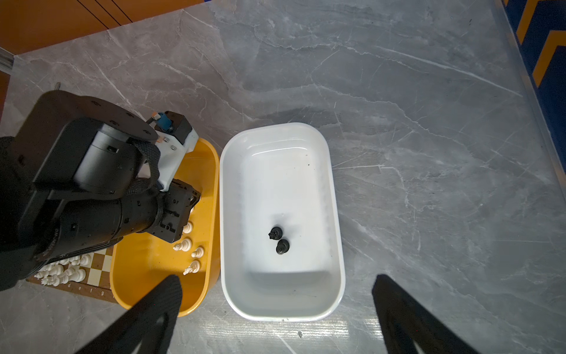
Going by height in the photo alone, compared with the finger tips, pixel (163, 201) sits higher.
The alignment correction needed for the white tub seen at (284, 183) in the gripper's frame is 18 mm to the right and 86 mm down.
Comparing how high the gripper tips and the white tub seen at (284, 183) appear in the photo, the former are lower.
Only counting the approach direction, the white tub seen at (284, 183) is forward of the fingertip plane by 235 mm.
